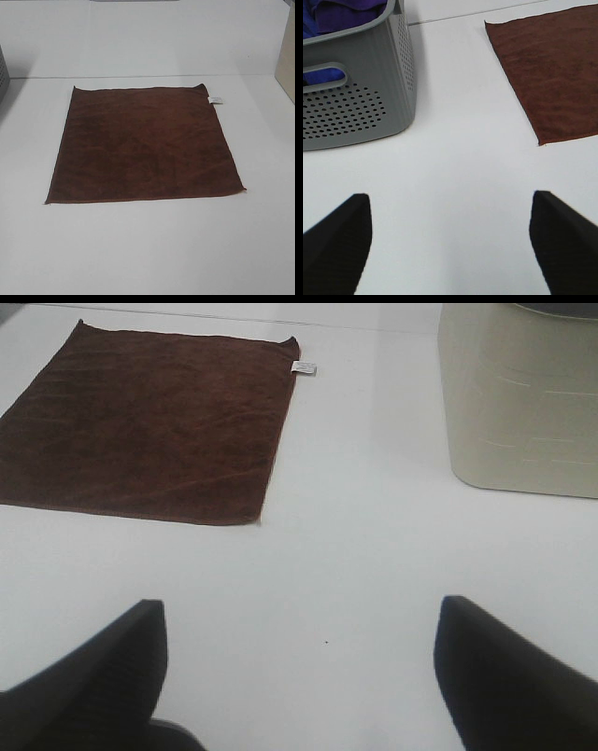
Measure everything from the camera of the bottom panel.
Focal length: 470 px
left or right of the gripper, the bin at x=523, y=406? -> Right.
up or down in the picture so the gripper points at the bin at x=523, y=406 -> Up.
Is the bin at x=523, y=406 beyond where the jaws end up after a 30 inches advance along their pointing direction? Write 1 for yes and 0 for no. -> 0
